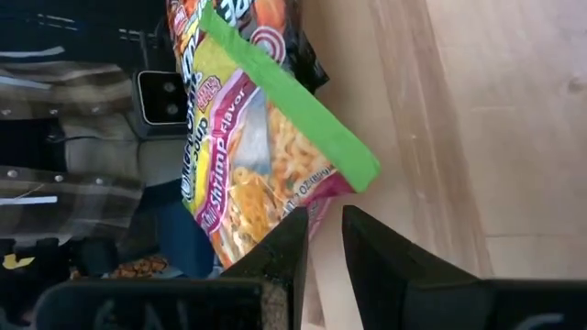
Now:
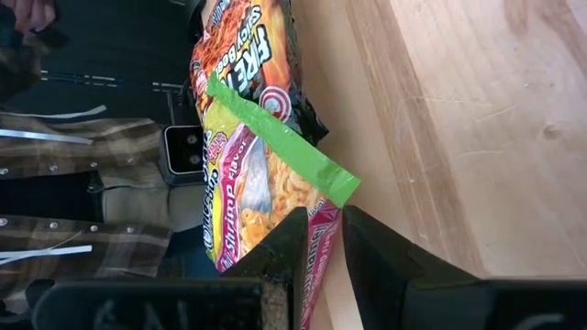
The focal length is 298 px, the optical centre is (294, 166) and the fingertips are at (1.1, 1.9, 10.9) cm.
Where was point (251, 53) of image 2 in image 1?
out of view
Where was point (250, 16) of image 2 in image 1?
out of view
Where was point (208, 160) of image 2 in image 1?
[196, 107]
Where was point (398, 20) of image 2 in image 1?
out of view
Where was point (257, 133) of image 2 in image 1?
[258, 83]
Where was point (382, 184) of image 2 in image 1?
[381, 141]
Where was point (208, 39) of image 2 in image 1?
out of view
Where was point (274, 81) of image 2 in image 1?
[267, 20]
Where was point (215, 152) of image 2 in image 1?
[206, 99]
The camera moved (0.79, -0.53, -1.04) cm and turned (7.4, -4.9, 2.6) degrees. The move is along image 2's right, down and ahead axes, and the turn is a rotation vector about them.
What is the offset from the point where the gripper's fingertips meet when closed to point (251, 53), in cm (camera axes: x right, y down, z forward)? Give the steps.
Same point in image 1: out of view, so can't triangulate
Estimated depth ~ 14.6 cm
Right of the camera = (x - centre x) * depth / focal length = (251 - 294) * 14.6 / 298 = -2.1 cm
Down from the camera = (y - centre y) * depth / focal length = (53 - 166) * 14.6 / 298 = -5.5 cm
From the fingertips = (right, down, depth) - fingertips = (-2.1, -5.5, 14.6) - (1.1, 1.9, 10.9) = (-3.2, -7.4, 3.7) cm
Would the fingertips close on that exact spot? no
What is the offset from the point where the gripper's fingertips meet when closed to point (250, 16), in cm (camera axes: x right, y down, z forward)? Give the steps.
Same point in image 1: out of view, so can't triangulate
Estimated depth ~ 14.6 cm
Right of the camera = (x - centre x) * depth / focal length = (250 - 294) * 14.6 / 298 = -2.2 cm
Down from the camera = (y - centre y) * depth / focal length = (16 - 166) * 14.6 / 298 = -7.3 cm
From the fingertips = (right, down, depth) - fingertips = (-2.2, -7.3, 14.6) - (1.1, 1.9, 10.9) = (-3.3, -9.2, 3.7) cm
Would the fingertips close on that exact spot? no
